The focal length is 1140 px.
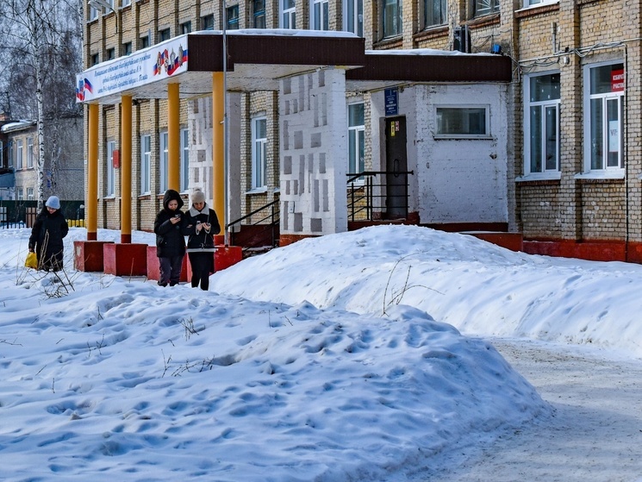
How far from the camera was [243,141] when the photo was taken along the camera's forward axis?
106 feet

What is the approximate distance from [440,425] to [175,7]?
105 feet

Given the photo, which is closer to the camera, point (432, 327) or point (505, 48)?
point (432, 327)

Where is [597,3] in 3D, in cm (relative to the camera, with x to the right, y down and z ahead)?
(505, -434, 2080)

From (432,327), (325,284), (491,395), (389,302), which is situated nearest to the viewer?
(491,395)

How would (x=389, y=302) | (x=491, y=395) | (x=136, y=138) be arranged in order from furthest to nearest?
1. (x=136, y=138)
2. (x=389, y=302)
3. (x=491, y=395)

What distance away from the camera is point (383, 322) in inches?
361

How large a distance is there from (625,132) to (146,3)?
2311 centimetres

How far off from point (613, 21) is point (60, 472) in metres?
17.2

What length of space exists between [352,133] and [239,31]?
8.29 metres

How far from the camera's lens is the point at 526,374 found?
30.3 feet

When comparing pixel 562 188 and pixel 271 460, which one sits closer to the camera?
pixel 271 460

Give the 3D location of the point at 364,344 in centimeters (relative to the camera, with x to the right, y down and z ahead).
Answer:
(32, 76, 833)

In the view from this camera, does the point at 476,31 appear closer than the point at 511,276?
No

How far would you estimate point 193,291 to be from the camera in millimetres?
12492

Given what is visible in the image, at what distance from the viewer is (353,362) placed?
25.3 feet

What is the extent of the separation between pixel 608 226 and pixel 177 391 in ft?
49.1

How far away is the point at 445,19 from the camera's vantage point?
993 inches

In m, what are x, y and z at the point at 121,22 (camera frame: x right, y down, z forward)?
(-7.32, -7.98, 41.68)

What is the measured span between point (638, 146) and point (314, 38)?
596cm

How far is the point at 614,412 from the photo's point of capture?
7.56 m

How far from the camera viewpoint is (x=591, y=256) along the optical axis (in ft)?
68.6

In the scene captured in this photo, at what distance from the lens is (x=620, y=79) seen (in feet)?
67.3
